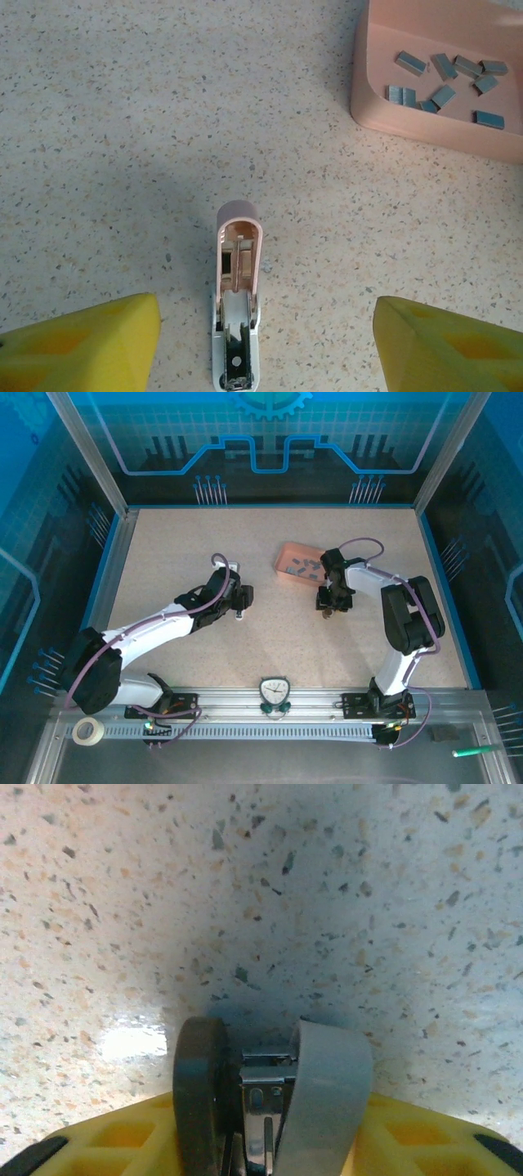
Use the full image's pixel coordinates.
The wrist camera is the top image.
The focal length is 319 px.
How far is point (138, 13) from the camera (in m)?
0.26
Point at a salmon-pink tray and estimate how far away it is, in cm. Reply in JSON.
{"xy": [409, 131], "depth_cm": 25.2}
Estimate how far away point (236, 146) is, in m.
0.24
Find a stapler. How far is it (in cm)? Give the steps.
Location: (237, 302)
Edge pixels: (215, 295), (257, 296)
Span in the image = √((257 - 215)² + (296 - 295)²) = 42 px
Actual span ≈ 2.3 cm
Depth = focal length · actual span / span in the image = 319 · 2.3 / 42 = 17.5 cm
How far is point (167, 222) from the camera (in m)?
0.21
